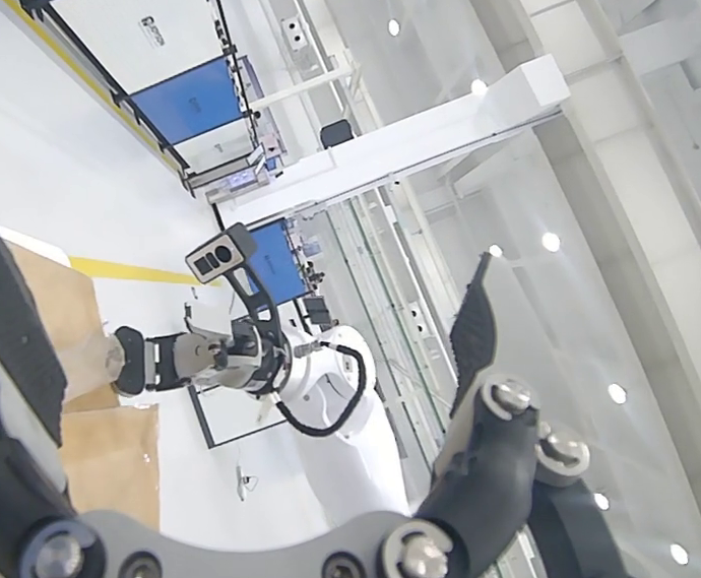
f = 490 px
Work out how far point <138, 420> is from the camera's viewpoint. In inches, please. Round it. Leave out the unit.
16
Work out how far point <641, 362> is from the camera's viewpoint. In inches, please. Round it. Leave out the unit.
237
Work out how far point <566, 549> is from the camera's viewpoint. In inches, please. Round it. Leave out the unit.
3
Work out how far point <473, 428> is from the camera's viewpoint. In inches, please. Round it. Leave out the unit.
4
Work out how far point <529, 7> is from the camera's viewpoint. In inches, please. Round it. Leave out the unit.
194
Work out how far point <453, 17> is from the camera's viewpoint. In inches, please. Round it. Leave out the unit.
232
